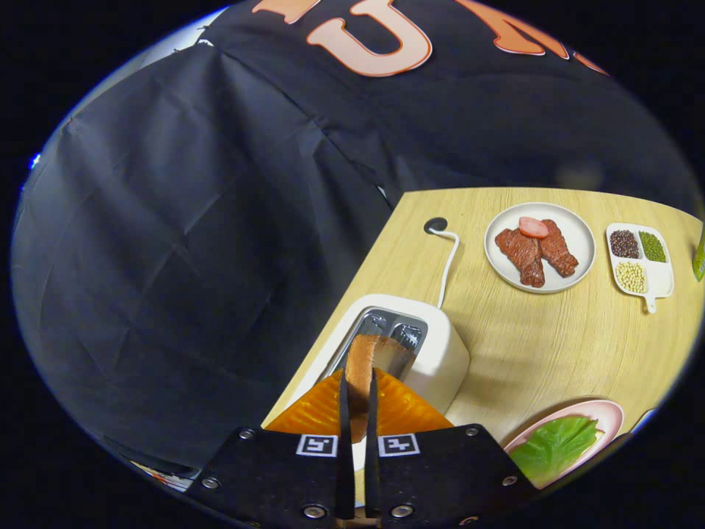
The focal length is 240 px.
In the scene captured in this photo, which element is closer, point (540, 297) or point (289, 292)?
point (540, 297)

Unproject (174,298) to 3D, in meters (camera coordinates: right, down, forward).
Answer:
(-0.526, 0.108, 0.562)

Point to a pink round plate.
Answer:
[606, 415]

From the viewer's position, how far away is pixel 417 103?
0.50m

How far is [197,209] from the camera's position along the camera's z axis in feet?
1.97

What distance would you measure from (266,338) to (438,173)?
882 millimetres

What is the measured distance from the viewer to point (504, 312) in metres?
0.31

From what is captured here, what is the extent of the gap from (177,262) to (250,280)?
252mm

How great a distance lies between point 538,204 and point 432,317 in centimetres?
37.4

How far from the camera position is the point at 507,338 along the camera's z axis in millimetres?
284

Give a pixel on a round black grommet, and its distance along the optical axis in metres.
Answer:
(435, 225), 0.522 metres

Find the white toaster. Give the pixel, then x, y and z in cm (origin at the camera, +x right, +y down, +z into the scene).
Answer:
[430, 353], at (6.4, 8.3, 17.7)

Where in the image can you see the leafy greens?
(555, 444)

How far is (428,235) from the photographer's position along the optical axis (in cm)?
52.1

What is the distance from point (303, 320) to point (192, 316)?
1.337 ft

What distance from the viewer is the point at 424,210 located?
1.911 feet

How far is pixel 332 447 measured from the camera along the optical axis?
2.21 inches

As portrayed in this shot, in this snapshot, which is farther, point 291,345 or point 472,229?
point 291,345

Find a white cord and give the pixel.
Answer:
(448, 264)

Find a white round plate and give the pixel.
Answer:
(577, 220)

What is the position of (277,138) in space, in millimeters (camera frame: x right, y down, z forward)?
(-264, -508, 709)

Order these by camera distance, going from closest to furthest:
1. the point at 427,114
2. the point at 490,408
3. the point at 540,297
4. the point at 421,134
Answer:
the point at 490,408, the point at 540,297, the point at 427,114, the point at 421,134

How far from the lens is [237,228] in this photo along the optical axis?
69.0cm
